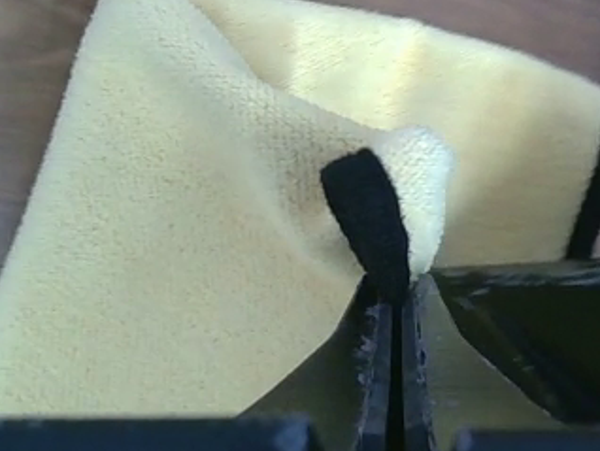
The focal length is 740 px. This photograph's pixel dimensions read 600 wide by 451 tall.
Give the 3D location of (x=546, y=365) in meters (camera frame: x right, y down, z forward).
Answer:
(0.064, 0.036, 0.186)

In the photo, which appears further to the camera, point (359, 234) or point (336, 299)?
point (336, 299)

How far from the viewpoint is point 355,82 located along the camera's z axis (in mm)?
212

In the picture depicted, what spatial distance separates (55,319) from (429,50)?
129 millimetres

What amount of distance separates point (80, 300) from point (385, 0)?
0.121m

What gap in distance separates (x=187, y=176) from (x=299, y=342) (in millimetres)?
57

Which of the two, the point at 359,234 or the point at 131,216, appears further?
the point at 131,216

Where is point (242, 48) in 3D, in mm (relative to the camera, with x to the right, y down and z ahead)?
(-15, -49, 202)

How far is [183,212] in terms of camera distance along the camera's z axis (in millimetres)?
202

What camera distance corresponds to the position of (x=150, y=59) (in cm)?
19.3

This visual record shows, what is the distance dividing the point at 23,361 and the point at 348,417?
0.146 metres

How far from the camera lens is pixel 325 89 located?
8.29 inches

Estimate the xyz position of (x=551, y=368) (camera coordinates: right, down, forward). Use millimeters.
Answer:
(65, 37, 184)

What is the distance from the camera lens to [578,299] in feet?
0.572

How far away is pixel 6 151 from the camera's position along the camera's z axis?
0.200m

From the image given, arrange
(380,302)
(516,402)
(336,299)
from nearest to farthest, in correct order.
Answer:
1. (516,402)
2. (380,302)
3. (336,299)

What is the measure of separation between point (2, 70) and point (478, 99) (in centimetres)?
13.3

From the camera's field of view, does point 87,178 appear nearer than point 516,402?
No

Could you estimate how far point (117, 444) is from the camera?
0.035m

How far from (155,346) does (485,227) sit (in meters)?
0.108

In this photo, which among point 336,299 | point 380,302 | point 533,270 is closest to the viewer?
point 380,302

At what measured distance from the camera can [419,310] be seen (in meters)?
0.118

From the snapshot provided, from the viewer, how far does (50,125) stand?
0.661 ft
